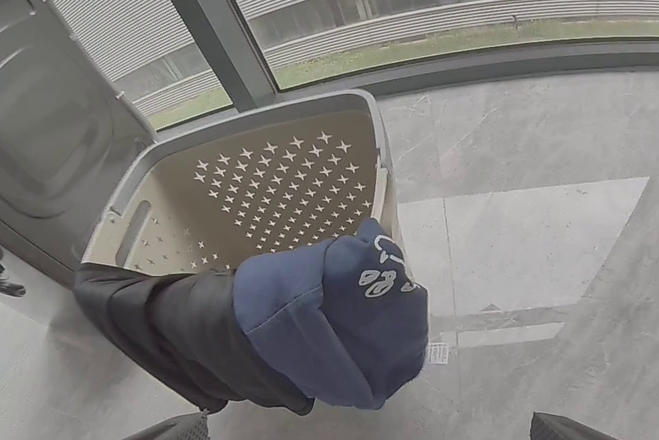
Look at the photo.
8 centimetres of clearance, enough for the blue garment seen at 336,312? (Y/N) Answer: N
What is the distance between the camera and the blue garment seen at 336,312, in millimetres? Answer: 253 millimetres
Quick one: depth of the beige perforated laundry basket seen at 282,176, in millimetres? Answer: 512 millimetres
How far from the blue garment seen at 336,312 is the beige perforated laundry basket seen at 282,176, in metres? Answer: 0.315 metres
